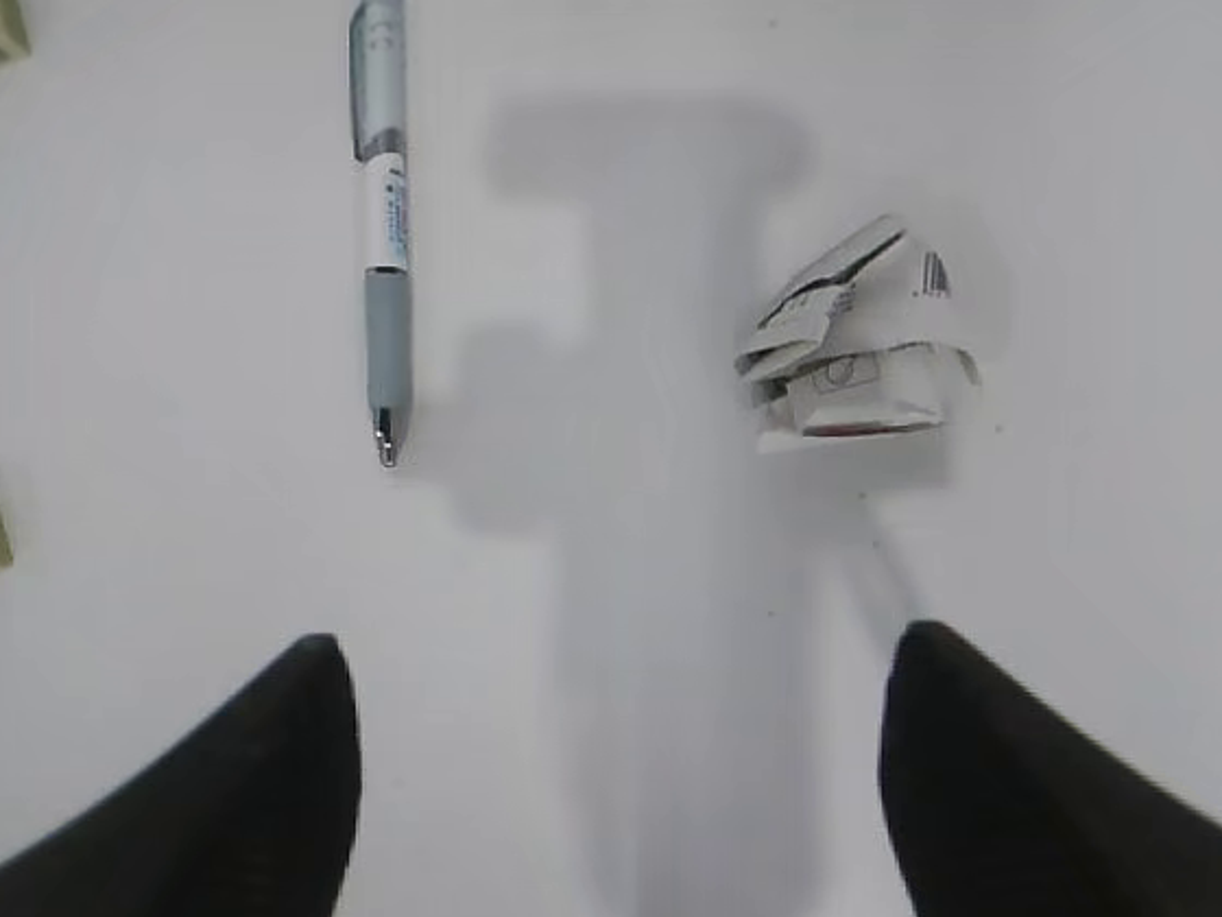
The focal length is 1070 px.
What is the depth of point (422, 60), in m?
0.303
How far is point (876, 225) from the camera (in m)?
0.284
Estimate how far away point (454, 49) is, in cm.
30.2
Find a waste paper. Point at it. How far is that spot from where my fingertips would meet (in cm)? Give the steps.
Where the fingertips would meet: pixel (622, 708), depth ~ 12.1 cm
Waste paper: pixel (858, 350), depth ~ 27.3 cm
Forward = object depth - fingertip depth = 27.3 - 12.1 = 15.2 cm
Right of the fingertips ~ 5.9 cm
Down from the fingertips ~ -5.9 cm
Straight-line distance = sqrt(forward**2 + right**2 + down**2) = sqrt(15.2**2 + 5.9**2 + (-5.9)**2) = 17.3 cm
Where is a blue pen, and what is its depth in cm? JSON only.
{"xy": [380, 217], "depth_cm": 29.1}
